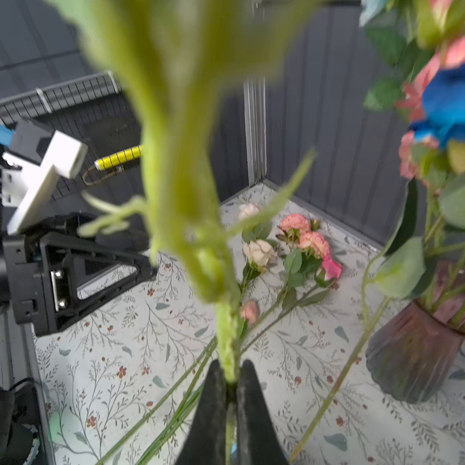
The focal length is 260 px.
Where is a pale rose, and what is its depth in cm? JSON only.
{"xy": [312, 239], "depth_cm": 58.9}
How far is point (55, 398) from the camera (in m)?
0.47
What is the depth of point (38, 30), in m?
0.44
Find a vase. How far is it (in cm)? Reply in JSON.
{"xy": [413, 347], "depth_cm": 33.9}
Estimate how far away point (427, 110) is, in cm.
14.7
